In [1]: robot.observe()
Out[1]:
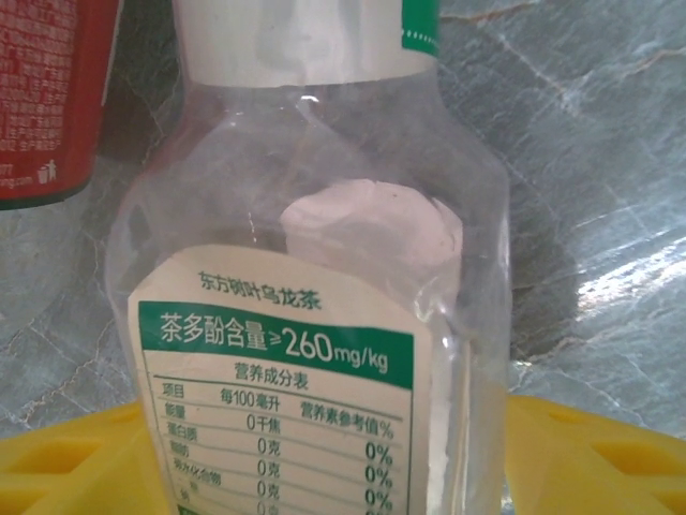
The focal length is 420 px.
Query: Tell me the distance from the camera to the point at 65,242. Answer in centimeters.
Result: about 12.5 centimetres
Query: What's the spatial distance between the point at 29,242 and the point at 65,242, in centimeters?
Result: about 1.3 centimetres
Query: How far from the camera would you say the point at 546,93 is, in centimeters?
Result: about 8.5 centimetres
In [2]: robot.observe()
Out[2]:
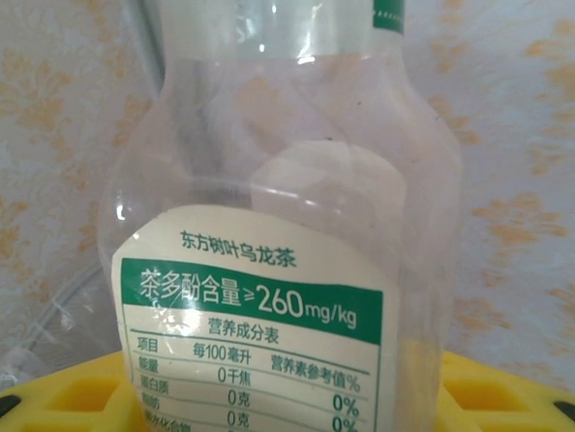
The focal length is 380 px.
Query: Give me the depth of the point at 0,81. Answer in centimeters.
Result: about 22.9 centimetres
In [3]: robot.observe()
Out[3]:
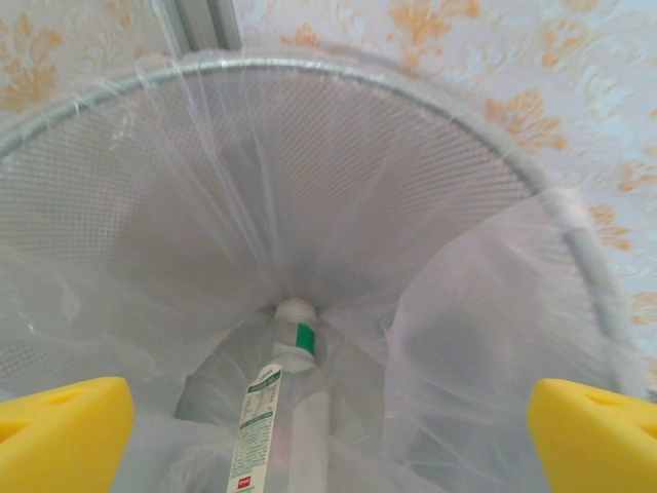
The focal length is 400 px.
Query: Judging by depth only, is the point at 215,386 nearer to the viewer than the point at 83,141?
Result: no
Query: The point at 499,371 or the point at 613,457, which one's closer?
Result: the point at 613,457
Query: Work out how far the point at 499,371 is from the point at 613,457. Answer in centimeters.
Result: about 9.4 centimetres
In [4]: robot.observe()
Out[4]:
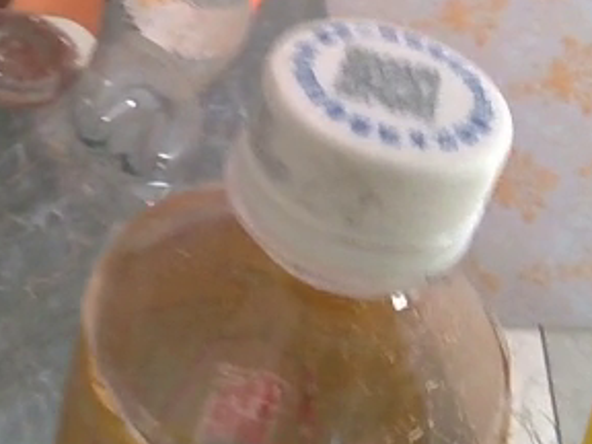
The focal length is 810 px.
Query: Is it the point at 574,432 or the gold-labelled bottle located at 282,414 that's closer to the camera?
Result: the gold-labelled bottle located at 282,414
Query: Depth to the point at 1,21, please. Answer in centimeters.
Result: about 27.3 centimetres
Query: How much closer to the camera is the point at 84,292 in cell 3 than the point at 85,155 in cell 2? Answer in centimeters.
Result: 6.4 centimetres
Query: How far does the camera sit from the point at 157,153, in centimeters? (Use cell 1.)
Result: about 10.8 centimetres
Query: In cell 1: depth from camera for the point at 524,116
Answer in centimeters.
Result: about 8.7 centimetres
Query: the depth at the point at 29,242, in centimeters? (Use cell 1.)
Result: about 12.8 centimetres
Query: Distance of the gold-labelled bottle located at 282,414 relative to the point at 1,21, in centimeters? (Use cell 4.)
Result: about 21.9 centimetres
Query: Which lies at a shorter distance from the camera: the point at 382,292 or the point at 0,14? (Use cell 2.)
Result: the point at 382,292
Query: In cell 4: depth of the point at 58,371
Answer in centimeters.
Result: about 33.9 centimetres
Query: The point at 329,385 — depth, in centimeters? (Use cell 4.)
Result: about 10.7 centimetres
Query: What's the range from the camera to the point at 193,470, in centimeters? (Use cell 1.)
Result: about 6.6 centimetres
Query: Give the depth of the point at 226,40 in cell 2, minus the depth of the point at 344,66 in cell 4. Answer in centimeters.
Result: 9.5 centimetres
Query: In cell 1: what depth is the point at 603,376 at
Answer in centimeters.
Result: about 10.2 centimetres
